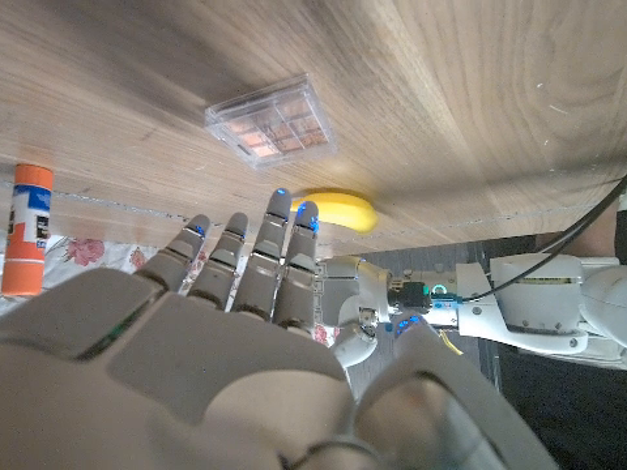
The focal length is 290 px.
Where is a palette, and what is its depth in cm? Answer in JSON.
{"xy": [267, 122], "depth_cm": 18.4}
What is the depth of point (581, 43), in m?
0.140
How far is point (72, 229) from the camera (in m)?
0.478
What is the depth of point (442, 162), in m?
0.265
